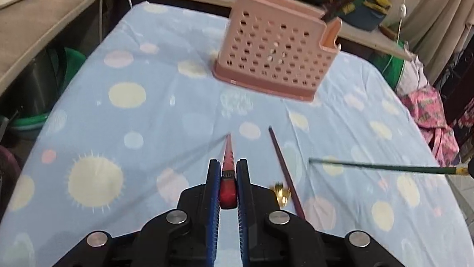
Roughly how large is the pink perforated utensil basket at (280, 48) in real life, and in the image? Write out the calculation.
Actual span ≈ 16.0 cm
Opposite edges: (266, 92), (294, 0)
Span in pixels = sqrt((294 - 266)^2 + (92 - 0)^2) = 96 px
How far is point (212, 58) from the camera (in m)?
0.47
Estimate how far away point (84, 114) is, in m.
0.29
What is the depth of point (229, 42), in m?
0.39
